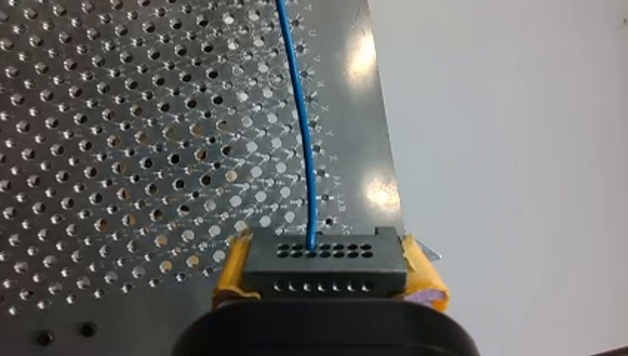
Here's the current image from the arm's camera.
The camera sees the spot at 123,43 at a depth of 33.5 cm.
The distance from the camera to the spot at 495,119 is 39.7 cm.
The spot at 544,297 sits 41.7 cm from the camera.
